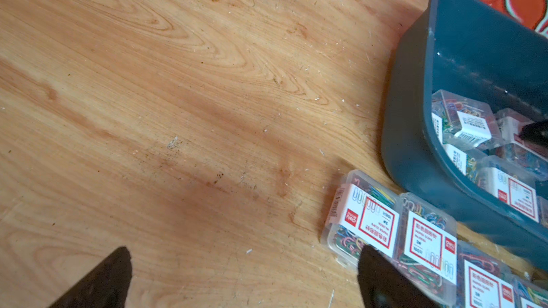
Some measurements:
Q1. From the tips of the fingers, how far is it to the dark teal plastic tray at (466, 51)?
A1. 15.5 inches

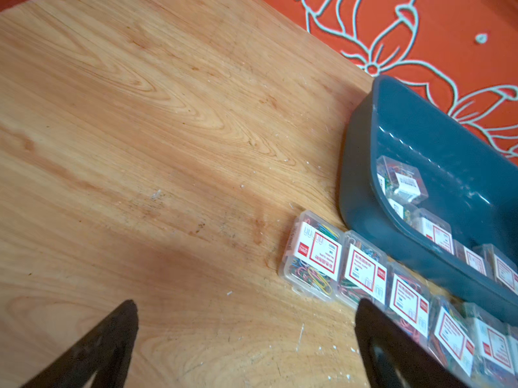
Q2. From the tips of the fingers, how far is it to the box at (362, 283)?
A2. 6.3 inches

